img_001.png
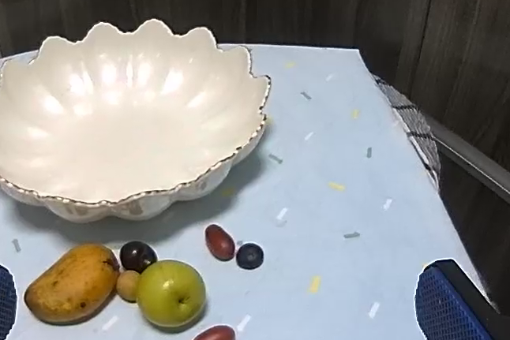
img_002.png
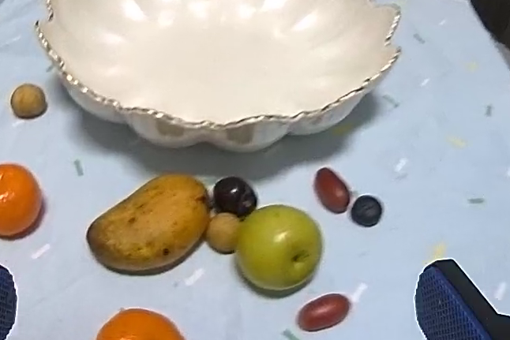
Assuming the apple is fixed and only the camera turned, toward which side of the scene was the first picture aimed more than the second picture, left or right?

Right.

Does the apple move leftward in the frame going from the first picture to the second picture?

No.

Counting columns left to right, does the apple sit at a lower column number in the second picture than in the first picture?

No.

